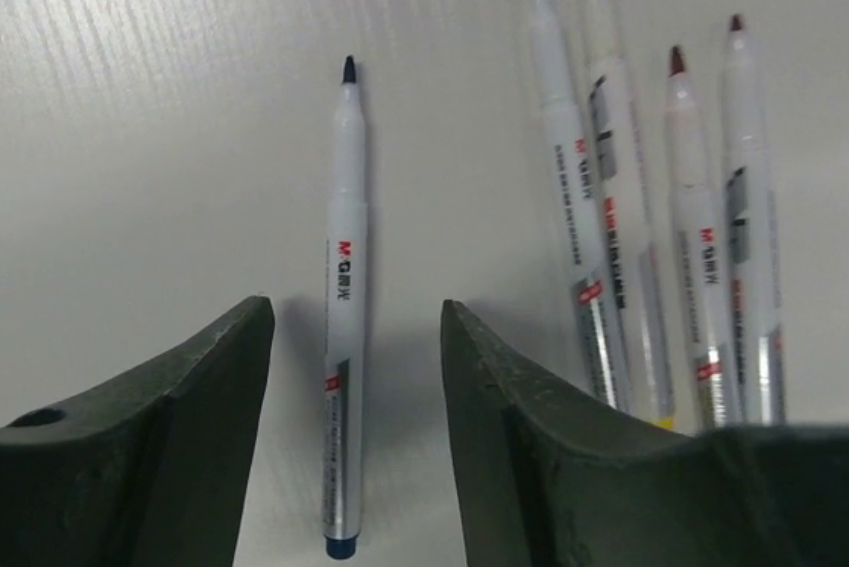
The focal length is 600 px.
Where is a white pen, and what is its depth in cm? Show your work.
Position in the image: (752, 224)
Edge pixels: (728, 221), (775, 218)
Size in the image = √((775 - 728)² + (221 - 218)²) = 47 px
Physical size ≈ 1.2 cm
Distance from the camera = focal length · physical size / size in the image = 600 · 1.2 / 47 = 15.3 cm
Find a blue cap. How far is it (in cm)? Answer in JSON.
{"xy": [337, 549], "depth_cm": 16.6}
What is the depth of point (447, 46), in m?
0.15
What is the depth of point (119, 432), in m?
0.07
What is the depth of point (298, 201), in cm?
15.4
